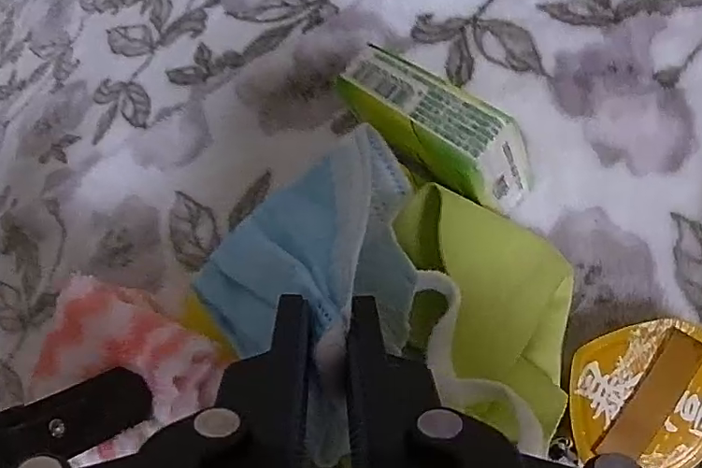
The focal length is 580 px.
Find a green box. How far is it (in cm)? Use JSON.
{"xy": [435, 122], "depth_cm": 17.4}
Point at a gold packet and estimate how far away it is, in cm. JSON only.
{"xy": [650, 386], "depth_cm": 13.7}
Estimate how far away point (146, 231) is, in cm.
27.5
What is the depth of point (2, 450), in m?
0.10
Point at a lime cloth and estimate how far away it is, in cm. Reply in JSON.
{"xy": [485, 277], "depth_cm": 14.9}
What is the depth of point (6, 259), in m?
0.32
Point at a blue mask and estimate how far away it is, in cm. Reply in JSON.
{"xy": [298, 239], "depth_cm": 17.0}
